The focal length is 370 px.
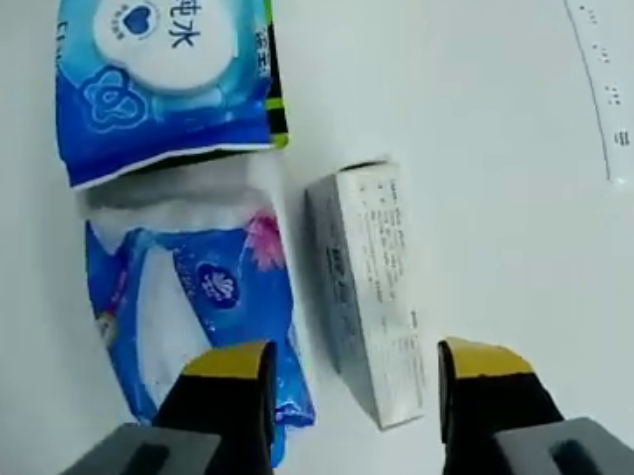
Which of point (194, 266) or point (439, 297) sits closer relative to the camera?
point (194, 266)

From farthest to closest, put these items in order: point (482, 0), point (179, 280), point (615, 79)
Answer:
point (615, 79), point (482, 0), point (179, 280)

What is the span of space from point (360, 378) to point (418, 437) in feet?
0.37

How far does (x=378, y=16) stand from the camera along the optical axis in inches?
7.87

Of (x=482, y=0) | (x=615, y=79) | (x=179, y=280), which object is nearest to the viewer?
(x=179, y=280)

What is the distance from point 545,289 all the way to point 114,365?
10.61 inches

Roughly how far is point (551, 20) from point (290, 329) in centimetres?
30.9

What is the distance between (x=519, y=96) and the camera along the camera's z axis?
22.0 centimetres

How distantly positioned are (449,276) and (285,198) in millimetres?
110

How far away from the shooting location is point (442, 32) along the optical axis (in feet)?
0.68

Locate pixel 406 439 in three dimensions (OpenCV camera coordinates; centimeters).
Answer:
(5.6, 14.0, 21.9)

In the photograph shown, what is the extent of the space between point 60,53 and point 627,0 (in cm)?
53.6

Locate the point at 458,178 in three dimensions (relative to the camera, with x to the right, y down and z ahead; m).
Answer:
(0.088, -0.035, 0.214)

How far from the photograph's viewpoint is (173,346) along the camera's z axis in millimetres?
136

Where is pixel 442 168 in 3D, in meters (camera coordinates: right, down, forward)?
(0.076, -0.041, 0.212)

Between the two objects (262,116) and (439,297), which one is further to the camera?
(439,297)

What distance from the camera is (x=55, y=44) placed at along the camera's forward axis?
16.9 centimetres

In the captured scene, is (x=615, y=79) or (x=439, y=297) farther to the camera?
(x=615, y=79)

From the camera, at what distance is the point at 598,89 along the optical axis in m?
0.23

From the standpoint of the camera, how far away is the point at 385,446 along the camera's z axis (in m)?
0.22

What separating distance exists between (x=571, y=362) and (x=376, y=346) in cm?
21.8

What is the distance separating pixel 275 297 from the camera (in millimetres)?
158

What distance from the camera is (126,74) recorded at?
138 millimetres
